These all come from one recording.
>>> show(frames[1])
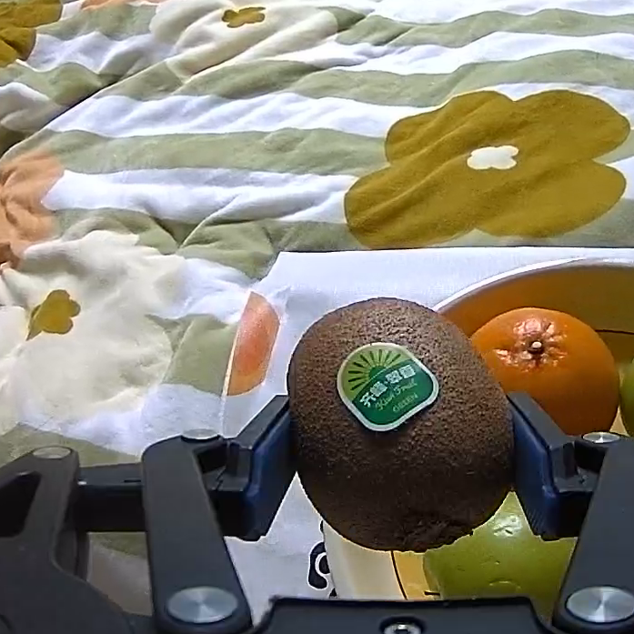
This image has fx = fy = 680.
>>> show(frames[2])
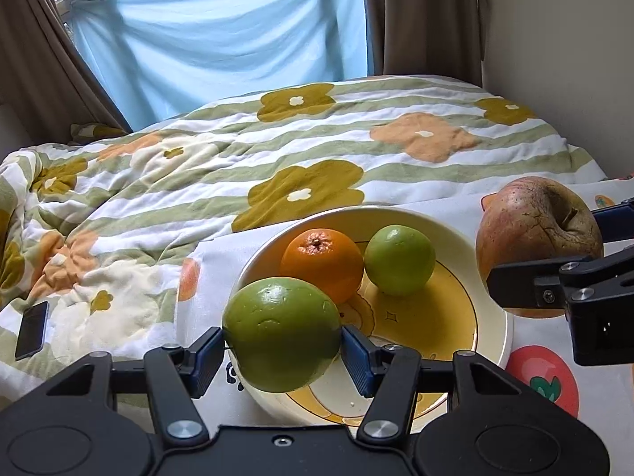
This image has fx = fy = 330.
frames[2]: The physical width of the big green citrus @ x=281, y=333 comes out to 0.05 meters.
